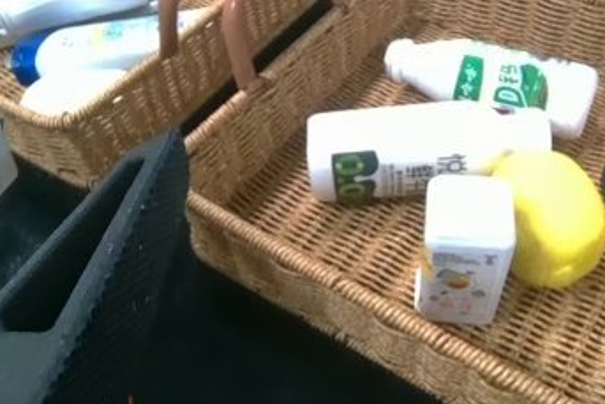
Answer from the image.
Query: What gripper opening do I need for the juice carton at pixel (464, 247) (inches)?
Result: 1.6 in
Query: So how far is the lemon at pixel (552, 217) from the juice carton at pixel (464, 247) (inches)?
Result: 2.4 in
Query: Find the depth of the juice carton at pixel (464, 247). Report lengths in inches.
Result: 10.5 in
